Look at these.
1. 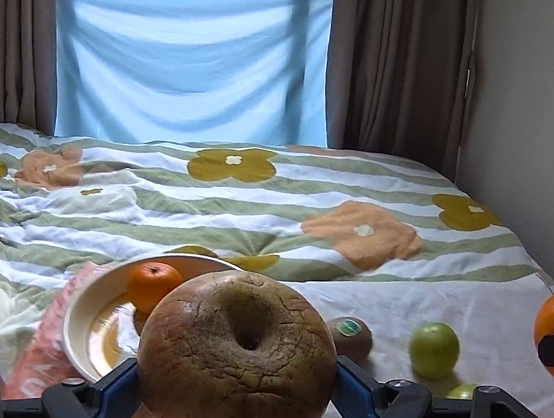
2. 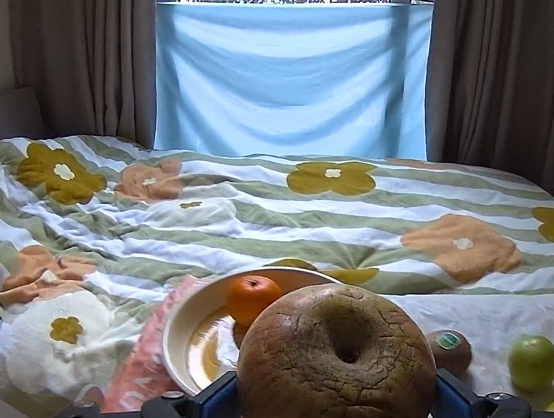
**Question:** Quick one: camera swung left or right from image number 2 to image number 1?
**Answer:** right

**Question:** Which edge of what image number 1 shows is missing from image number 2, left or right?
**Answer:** right

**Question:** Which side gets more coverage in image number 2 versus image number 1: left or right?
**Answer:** left

